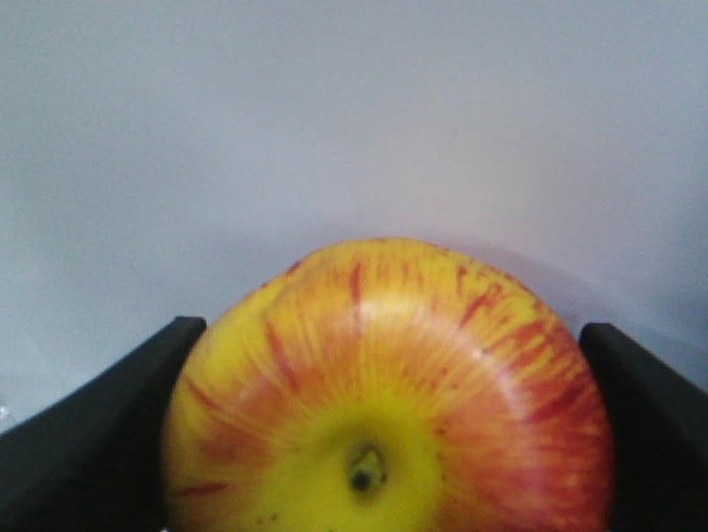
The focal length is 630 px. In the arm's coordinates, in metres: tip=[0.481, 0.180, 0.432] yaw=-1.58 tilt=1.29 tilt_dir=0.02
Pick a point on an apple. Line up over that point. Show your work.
Apple: at (384, 393)
Spot straight below the gripper: (398, 368)
Error right in the image ≈ 0.000 m
Error up in the image ≈ -0.022 m
Image right, in the arm's axes = (cos(yaw), sin(yaw)) = (cos(-1.58), sin(-1.58)) = (-0.009, -1.000)
Image up, in the arm's axes = (-sin(yaw), cos(yaw)) = (1.000, -0.009)
Move = error right * image right + error up * image up = 0.000 * (-0.009, -1.000) + (-0.022) * (1.000, -0.009) = (-0.022, 0.000) m
New position = tip + move = (0.481, 0.180) + (-0.022, 0.000) = (0.459, 0.180) m
Distance to move = sqrt((-0.022)^2 + 0.000^2) = 0.022 m
Lined up already (within 0.02 m)? 0.022 >= 0.02, so no
